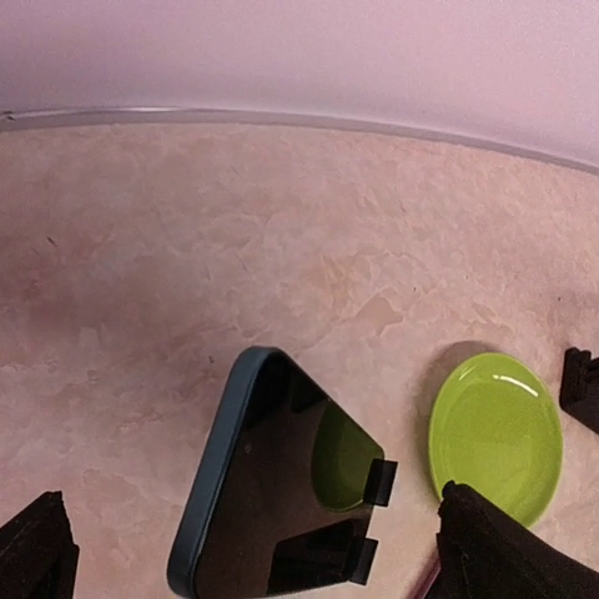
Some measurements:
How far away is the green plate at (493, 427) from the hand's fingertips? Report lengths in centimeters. 29.5 cm
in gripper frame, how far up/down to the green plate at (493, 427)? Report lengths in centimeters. 14.1 cm down
